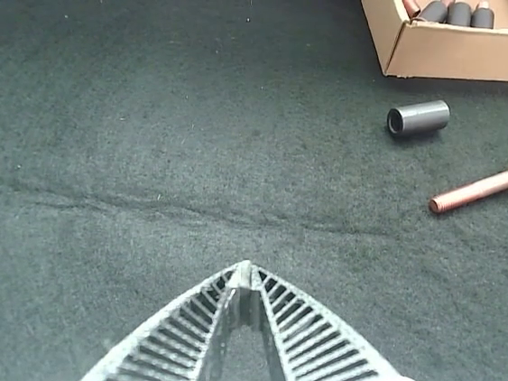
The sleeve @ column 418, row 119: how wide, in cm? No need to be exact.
Around 2 cm
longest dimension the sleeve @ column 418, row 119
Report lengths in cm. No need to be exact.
Around 4 cm
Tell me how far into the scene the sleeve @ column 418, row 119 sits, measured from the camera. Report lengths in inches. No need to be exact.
Around 9 in
